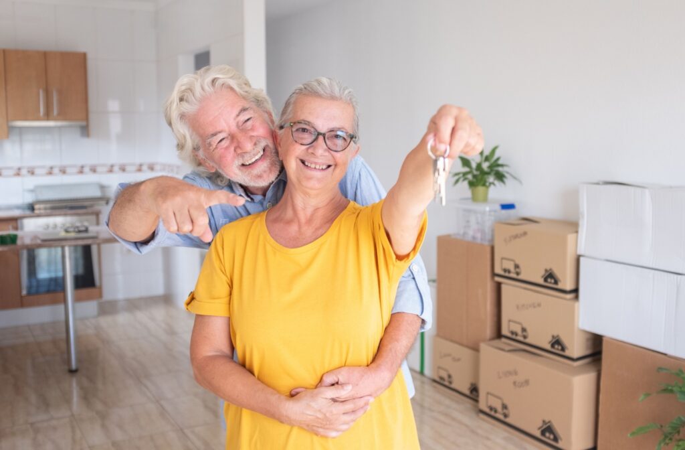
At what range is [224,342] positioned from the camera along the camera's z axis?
59.7 inches

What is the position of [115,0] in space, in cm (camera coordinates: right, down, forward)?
(-210, -207, 640)

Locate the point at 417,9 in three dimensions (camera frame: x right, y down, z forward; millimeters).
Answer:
(494, -1417, 4551)

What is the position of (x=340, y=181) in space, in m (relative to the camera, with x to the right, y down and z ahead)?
(-0.01, -0.10, 1.66)

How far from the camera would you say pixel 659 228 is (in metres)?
2.85

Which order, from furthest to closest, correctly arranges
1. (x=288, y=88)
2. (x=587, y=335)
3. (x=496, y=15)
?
1. (x=288, y=88)
2. (x=496, y=15)
3. (x=587, y=335)

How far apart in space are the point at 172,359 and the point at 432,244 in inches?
79.1

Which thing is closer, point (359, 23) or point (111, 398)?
point (111, 398)

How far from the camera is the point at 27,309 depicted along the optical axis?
19.4ft

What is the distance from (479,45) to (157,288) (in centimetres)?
426

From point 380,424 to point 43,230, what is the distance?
4296mm

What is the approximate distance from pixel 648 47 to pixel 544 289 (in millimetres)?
1213

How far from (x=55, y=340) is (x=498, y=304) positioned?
11.8 ft

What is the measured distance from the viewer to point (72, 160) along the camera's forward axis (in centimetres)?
641

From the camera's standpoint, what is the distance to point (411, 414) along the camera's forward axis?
1.54m

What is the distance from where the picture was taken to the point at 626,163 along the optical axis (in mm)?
3266

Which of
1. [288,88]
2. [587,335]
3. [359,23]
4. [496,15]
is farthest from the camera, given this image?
[288,88]

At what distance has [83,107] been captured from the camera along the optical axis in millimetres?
6070

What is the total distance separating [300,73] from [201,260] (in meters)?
1.84

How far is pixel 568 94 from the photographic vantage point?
3.54m

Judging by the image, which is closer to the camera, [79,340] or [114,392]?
[114,392]

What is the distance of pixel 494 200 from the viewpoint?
13.0ft
